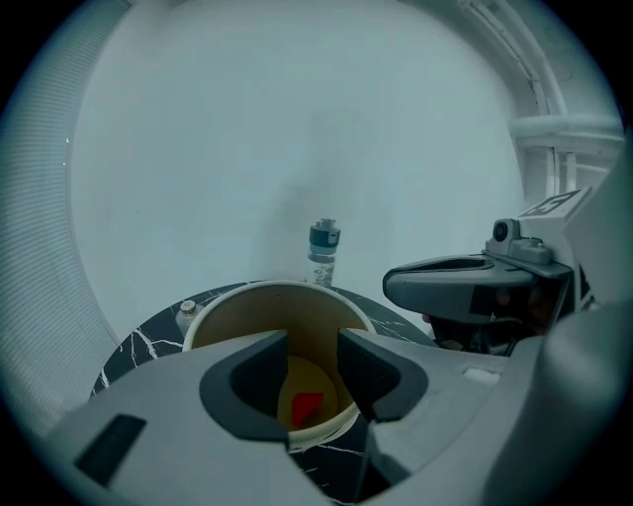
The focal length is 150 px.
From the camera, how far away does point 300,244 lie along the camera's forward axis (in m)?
0.616

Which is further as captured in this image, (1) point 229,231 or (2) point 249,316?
(1) point 229,231

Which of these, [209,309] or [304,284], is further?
[304,284]

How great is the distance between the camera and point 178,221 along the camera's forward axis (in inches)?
20.23

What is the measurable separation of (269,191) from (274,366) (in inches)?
22.46

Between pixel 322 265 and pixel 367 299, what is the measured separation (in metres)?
0.268

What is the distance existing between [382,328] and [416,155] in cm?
72.4

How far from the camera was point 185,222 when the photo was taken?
0.522 meters

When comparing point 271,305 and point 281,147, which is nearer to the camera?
point 271,305

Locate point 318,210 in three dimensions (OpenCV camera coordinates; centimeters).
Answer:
(1.4, -17.1, 57.9)

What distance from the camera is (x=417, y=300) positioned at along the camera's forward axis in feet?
0.291

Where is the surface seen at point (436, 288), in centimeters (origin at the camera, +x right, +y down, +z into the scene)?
(7.8, 2.2, 8.0)

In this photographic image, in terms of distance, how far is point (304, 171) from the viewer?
52.3 cm

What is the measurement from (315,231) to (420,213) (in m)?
0.612

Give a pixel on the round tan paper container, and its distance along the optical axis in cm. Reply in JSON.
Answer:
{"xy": [246, 308], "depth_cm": 18.8}

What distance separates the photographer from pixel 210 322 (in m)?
0.136

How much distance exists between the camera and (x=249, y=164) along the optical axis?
0.490 metres

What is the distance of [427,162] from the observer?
0.538 m
